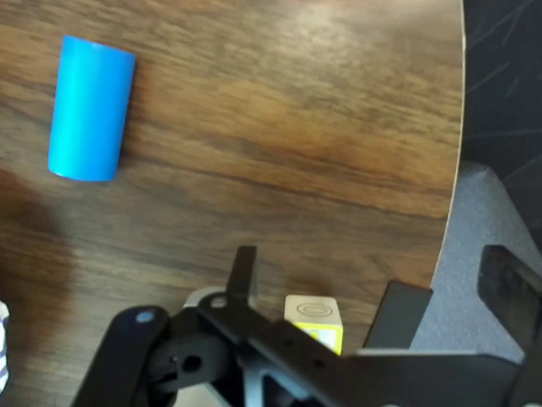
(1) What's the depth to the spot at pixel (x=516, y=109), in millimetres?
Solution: 1235 millimetres
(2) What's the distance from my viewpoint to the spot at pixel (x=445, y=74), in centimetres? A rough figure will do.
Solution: 21 centimetres
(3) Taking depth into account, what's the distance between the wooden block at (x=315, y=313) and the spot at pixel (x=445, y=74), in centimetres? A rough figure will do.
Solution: 14 centimetres
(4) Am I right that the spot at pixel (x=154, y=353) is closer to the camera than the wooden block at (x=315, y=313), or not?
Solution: yes
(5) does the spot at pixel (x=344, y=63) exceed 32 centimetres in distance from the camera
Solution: no
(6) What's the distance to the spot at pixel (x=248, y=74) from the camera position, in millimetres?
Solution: 208 millimetres
